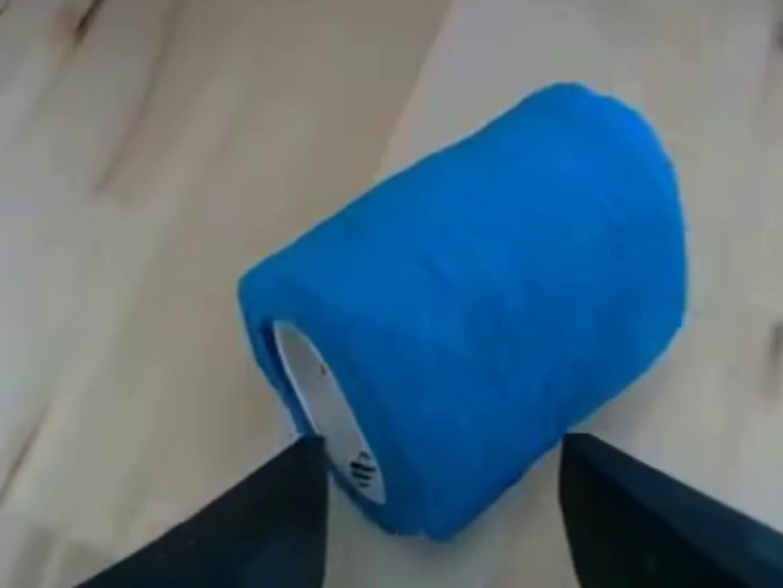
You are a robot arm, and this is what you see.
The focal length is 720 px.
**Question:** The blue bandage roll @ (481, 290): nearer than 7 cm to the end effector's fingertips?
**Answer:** yep

